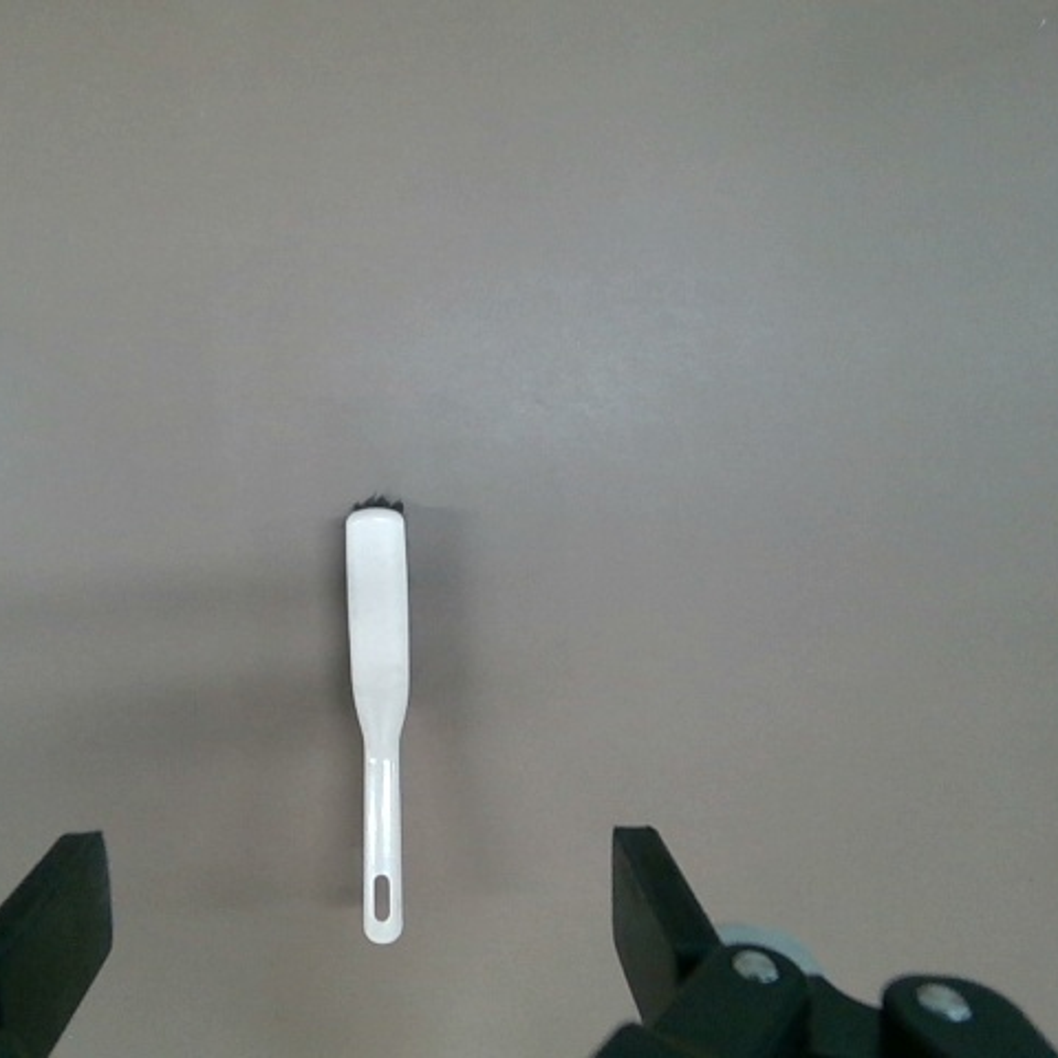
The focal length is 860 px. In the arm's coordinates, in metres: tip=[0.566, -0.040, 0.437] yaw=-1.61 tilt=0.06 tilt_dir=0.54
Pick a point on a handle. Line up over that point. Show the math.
Handle: at (380, 770)
Spot straight below the gripper: (417, 575)
Error right in the picture ≈ -0.025 m
Error up in the picture ≈ -0.123 m
Picture right, in the arm's axes = (cos(yaw), sin(yaw)) = (cos(-1.61), sin(-1.61)) = (-0.039, -0.999)
Picture up, in the arm's axes = (-sin(yaw), cos(yaw)) = (0.999, -0.039)
Move = error right × picture right + error up × picture up = -0.025 × (-0.039, -0.999) + (-0.123) × (0.999, -0.039) = (-0.122, 0.030) m
New position = tip + move = (0.566, -0.040) + (-0.122, 0.030) = (0.444, -0.010) m
Distance to move = √((-0.122)² + 0.030²) = 0.126 m
Already lined up (within 0.02 m)? 0.126 ≥ 0.02, so no
